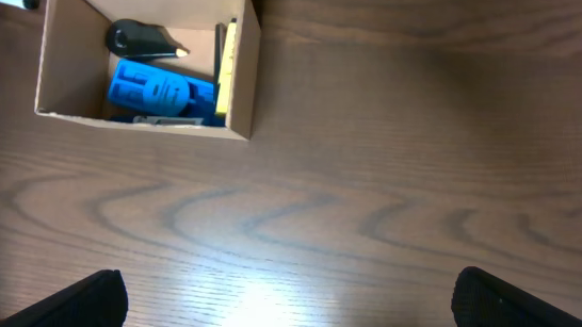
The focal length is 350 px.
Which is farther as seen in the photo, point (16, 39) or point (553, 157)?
point (16, 39)

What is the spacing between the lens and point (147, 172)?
41.5 centimetres

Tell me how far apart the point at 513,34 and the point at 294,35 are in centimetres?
25.0

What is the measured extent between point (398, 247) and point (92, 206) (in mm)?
368

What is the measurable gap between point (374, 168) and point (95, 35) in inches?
14.05

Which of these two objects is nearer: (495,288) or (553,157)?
(495,288)

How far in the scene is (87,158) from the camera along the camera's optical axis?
0.421 meters

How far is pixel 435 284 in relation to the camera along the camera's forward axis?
0.388 m

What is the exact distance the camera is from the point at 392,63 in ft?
1.323

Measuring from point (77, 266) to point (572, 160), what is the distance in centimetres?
59.1

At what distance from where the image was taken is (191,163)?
16.24 inches

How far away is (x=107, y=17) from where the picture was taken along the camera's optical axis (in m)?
0.410

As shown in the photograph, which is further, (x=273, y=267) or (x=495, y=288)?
(x=273, y=267)

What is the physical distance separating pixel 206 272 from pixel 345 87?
0.891 feet

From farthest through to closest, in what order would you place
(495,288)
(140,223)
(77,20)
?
(140,223), (77,20), (495,288)

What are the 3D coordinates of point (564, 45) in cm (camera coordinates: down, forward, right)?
(-13.4, 39.2, 30.9)

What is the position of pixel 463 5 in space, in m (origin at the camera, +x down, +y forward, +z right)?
(-0.183, 0.402, 0.199)

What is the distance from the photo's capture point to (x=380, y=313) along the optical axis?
15.35 inches

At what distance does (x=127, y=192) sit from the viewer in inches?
16.36

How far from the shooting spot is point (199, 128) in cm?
31.6

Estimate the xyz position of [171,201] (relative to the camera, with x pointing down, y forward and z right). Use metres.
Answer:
(0.046, 0.412, -0.144)

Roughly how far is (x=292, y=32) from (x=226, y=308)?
33.5cm

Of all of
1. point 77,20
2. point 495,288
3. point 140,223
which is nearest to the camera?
point 495,288
